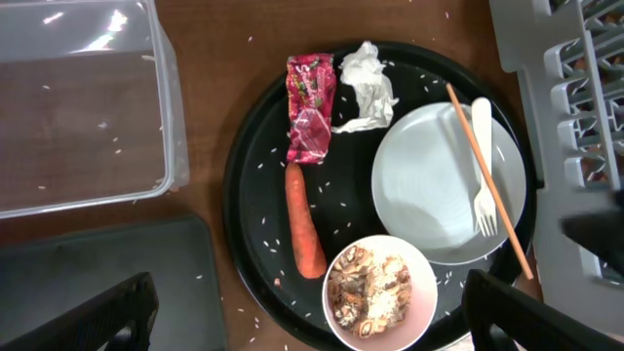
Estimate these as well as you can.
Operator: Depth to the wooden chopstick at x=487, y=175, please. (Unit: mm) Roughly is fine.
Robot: 361
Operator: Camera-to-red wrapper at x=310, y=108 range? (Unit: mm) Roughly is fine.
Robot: 361
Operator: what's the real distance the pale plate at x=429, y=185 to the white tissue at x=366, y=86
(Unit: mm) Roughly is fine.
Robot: 140
